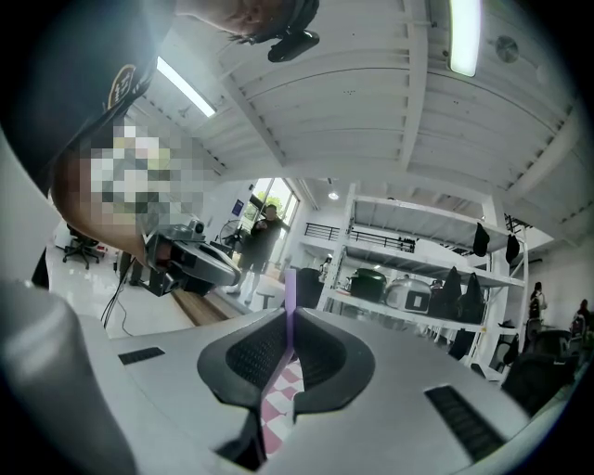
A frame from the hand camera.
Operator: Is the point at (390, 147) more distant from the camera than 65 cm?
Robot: Yes.
